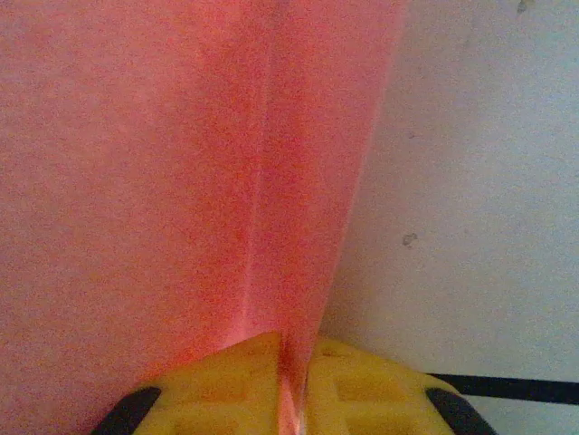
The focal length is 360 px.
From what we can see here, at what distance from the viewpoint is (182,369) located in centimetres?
7.1

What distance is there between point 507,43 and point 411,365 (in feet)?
0.225

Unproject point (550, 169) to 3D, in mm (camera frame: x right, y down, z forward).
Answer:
(48, -9, 65)

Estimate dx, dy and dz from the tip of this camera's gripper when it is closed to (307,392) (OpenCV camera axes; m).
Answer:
(0.002, 0.000, -0.024)

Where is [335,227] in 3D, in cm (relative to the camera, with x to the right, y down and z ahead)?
(1.1, 0.2, 8.2)

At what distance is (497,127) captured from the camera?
0.069m

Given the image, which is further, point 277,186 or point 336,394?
point 277,186

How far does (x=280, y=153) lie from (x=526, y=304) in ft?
0.193

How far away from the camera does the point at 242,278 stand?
0.307 feet

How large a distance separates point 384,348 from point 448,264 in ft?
0.081

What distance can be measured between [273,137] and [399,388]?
59mm

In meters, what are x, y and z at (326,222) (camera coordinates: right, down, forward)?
(0.009, 0.001, 0.082)

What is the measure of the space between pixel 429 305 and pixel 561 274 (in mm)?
25

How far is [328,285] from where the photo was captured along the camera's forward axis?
0.083m

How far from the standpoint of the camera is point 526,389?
0.219 feet

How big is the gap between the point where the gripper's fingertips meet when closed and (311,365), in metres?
0.020

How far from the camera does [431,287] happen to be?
77 mm

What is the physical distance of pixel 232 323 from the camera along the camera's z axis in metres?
0.094

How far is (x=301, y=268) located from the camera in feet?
0.275

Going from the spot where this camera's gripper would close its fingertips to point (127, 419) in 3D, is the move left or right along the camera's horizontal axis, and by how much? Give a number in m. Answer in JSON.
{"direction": "left", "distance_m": 0.027}

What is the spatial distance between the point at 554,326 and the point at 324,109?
61 mm

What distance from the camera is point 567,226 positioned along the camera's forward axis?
6.3 centimetres
